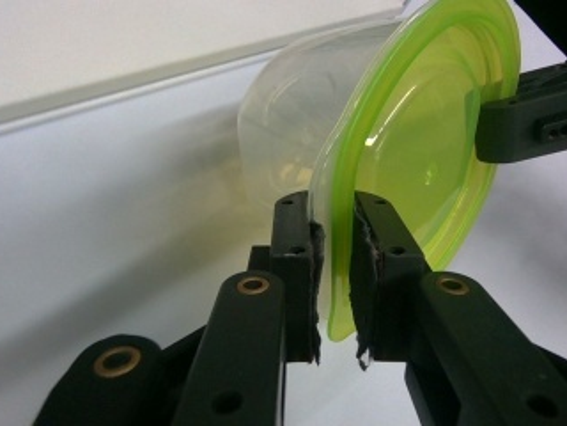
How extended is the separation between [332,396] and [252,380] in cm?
11.4

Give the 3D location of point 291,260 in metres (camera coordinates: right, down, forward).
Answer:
(0.002, 0.009, 0.076)

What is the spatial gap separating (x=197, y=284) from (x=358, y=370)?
75mm

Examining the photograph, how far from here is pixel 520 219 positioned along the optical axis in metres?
0.239

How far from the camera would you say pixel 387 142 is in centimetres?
11.9

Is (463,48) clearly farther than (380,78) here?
Yes

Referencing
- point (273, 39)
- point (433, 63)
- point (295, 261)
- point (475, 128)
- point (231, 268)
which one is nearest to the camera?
point (295, 261)

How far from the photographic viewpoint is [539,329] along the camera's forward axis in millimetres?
205

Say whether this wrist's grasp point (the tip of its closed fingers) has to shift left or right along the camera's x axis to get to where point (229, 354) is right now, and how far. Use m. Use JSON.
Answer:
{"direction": "left", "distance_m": 0.020}

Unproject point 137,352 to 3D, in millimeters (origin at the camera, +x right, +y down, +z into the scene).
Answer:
(-22, 21, 59)

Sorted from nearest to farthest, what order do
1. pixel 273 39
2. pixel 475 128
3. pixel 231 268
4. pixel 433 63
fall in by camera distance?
pixel 433 63 → pixel 475 128 → pixel 231 268 → pixel 273 39

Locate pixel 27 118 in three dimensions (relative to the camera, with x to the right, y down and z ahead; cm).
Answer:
(-9.8, -3.6, 15.0)

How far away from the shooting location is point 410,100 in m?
0.116

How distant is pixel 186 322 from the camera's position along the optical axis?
0.469ft

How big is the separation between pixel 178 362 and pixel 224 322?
0.034 ft

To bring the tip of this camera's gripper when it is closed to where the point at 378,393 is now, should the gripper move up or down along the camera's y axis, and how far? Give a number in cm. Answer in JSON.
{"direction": "down", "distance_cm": 6.7}

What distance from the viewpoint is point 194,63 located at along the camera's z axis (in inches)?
7.27

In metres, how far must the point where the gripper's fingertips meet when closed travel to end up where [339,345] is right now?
0.068

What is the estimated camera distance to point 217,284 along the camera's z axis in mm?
153

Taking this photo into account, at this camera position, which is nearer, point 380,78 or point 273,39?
point 380,78

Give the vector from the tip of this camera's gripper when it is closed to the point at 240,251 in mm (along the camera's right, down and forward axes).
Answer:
(-31, 8, 50)

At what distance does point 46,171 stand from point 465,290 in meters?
0.150

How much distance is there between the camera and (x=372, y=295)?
7.7cm

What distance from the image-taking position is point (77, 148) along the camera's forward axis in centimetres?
15.7

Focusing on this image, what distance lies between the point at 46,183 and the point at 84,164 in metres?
0.015

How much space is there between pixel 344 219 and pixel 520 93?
8.8cm
